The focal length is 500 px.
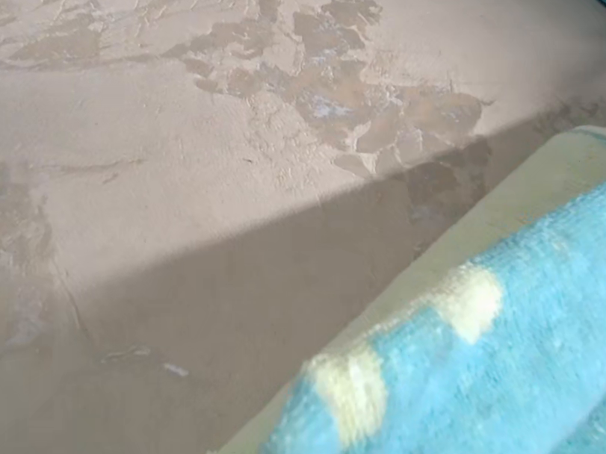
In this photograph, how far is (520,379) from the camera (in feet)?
0.426

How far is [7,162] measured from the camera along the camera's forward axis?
0.218 meters

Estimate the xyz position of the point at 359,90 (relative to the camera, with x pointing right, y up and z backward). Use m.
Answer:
(0.030, 0.070, -0.268)

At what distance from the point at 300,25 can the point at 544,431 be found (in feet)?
0.747

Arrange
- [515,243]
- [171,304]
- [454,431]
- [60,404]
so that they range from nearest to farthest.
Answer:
[454,431], [515,243], [60,404], [171,304]

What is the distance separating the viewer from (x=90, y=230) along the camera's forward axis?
0.211m

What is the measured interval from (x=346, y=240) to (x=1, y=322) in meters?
0.138

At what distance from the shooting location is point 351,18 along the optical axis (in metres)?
0.292

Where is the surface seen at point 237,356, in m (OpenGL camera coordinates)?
(-0.025, -0.046, -0.200)

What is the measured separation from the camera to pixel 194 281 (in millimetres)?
209

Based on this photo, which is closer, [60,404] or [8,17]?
[60,404]

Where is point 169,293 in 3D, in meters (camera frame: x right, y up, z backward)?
(-0.053, -0.024, -0.205)

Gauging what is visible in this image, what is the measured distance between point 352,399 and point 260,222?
0.131m

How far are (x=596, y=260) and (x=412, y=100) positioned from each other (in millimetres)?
147

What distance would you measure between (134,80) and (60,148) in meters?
0.048

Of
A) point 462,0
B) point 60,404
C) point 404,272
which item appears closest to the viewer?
point 60,404

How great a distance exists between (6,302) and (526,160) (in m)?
0.250

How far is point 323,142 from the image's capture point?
0.817ft

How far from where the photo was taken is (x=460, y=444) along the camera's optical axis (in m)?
0.119

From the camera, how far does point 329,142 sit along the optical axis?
0.818ft

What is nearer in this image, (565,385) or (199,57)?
(565,385)

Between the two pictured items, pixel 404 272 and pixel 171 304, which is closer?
pixel 171 304

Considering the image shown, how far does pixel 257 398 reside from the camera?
0.638 feet
